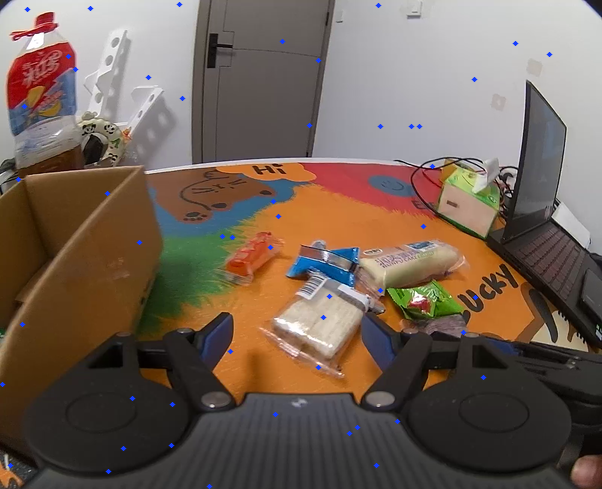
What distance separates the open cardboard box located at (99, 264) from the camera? 123 millimetres
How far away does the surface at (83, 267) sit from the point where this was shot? 108 millimetres
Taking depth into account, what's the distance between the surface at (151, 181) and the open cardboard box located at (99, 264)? 318 millimetres
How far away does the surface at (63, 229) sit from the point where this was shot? 198 millimetres
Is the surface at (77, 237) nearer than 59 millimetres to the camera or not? no
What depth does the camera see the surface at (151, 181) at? 391 millimetres
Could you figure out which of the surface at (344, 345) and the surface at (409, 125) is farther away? the surface at (409, 125)
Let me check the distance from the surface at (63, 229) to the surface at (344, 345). 271 millimetres
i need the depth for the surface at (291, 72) 1610 millimetres
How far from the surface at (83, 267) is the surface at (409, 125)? 1299 millimetres
